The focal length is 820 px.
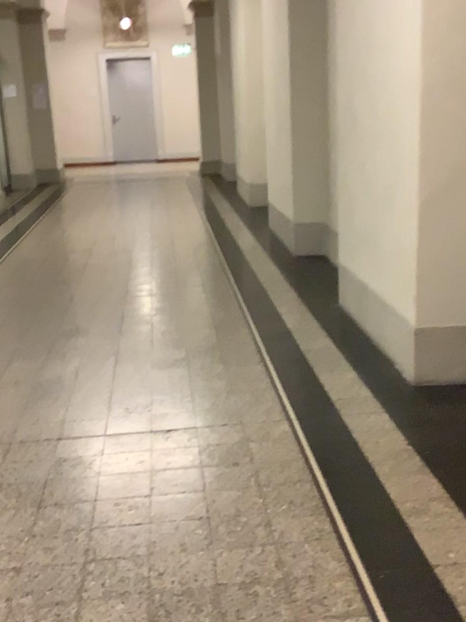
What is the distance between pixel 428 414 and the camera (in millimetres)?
3621

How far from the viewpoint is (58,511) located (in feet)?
9.52

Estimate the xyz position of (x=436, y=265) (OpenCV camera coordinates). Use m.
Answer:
(0.94, -0.21, 3.81)

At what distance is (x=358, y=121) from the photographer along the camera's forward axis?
4556 millimetres

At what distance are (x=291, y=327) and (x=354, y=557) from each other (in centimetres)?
239

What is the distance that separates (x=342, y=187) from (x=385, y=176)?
0.65 metres

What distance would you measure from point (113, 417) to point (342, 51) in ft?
8.08

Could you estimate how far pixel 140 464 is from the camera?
3.23 m

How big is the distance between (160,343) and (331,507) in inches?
80.9

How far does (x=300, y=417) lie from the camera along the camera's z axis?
3.63 meters

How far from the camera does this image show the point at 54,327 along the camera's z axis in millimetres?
4977

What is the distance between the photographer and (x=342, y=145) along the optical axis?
4.85 meters

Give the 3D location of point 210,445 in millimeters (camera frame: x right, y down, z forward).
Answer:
(-93, 550, 3381)

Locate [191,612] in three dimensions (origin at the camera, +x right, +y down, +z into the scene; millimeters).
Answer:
(-117, 839, 2295)

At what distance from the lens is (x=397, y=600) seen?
2299mm

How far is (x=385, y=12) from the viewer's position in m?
4.04
